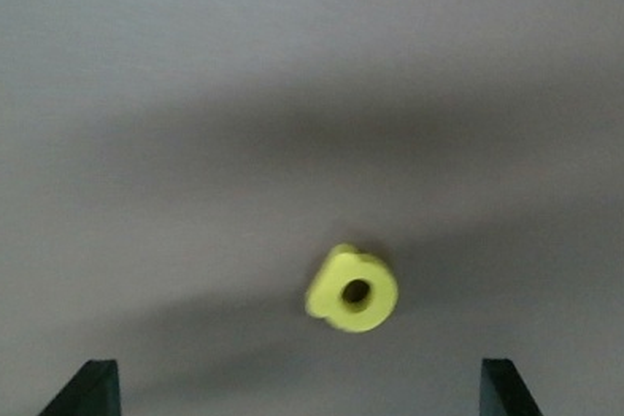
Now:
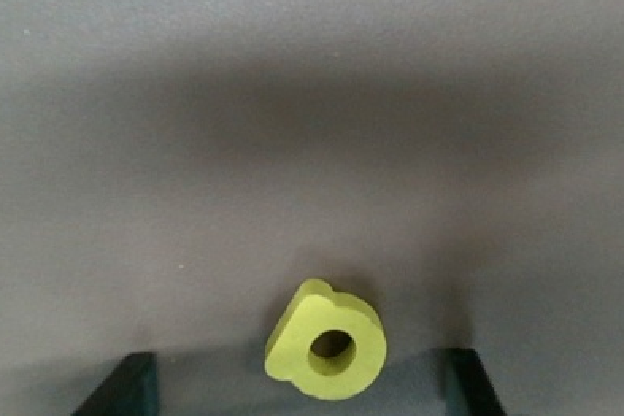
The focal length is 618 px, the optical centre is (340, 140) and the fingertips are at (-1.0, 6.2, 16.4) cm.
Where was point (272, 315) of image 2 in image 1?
[312, 269]
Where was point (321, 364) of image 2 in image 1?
[349, 304]
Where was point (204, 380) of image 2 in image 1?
[260, 317]
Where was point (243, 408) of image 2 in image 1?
[289, 340]
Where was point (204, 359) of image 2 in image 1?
[260, 302]
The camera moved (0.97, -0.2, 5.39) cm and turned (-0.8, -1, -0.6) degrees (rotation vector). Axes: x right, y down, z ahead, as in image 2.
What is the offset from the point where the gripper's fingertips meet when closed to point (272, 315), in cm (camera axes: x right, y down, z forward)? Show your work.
Match in image 1: (312, 269)
Lens distortion: small
Without the rotation = (312, 269) rotated by (0.8, 1, 0.6) degrees = (322, 260)
Parallax in y = 260 - 315 = -55 px
Pixels from centre = 260 - 140 = 120 px
Depth = (focal length * move down - pixels from centre * move ahead) / parallax = (618 * (-0.2) - 120 * 5.39) / (-55) = (-123.6 - 646.8) / (-55) = -770.4 / (-55) = 14.0 cm
Right of the camera = (x - centre x) * depth / focal length = (272 - 340) * 14.0 / 618 = -1.5 cm
Down from the camera = (y - centre y) * depth / focal length = (315 - 140) * 14.0 / 618 = 4.0 cm
Offset = (right, down, depth) - fingertips = (-1.5, 4.0, 14.0) - (-1.0, 6.2, 16.4) = (-0.5, -2.2, -2.4) cm
If I closed now, would that point be between the fingertips? no
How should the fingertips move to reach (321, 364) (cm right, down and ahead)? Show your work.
Match in image 1: (349, 304)
Lens distortion: small
Without the rotation = (349, 304) rotated by (0.8, 1, 0.6) degrees = (358, 295)
Parallax in y = 295 - 364 = -69 px
Pixels from centre = 295 - 140 = 155 px
Depth = (focal length * move down - pixels from centre * move ahead) / parallax = (618 * (-0.2) - 155 * 5.39) / (-69) = (-123.6 - 835.45) / (-69) = -959.05 / (-69) = 13.9 cm
Right of the camera = (x - centre x) * depth / focal length = (321 - 340) * 13.9 / 618 = -0.4 cm
Down from the camera = (y - centre y) * depth / focal length = (364 - 140) * 13.9 / 618 = 5.0 cm
Offset = (right, down, depth) - fingertips = (-0.4, 5.0, 13.9) - (-1.0, 6.2, 16.4) = (0.6, -1.2, -2.5) cm
If I closed now, would that point be between the fingertips? maybe
